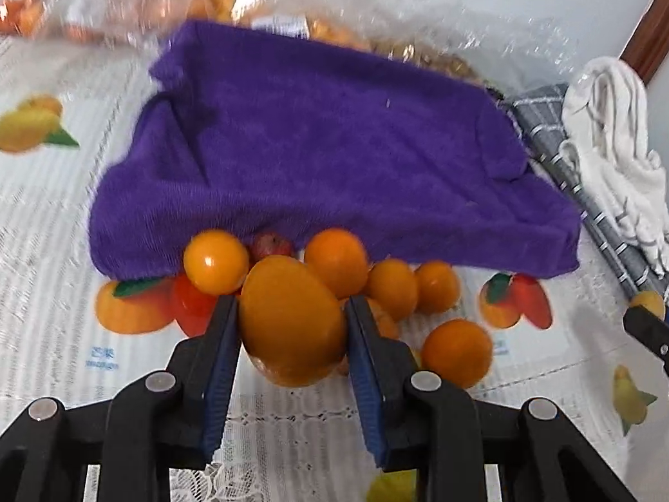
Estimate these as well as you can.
Considering the gripper fingers open to 7.9 cm, is the large orange fruit at (291, 327) narrow enough to fit between them? Write 1 for yes and 0 for no.
1
When the purple towel at (330, 146) is the comparison point, does the large orange fruit at (291, 327) sit farther from the camera or closer to it?
Closer.
When the large orange fruit at (291, 327) is moved to the purple towel at (330, 146), is the motion up or down in the image?
Up.
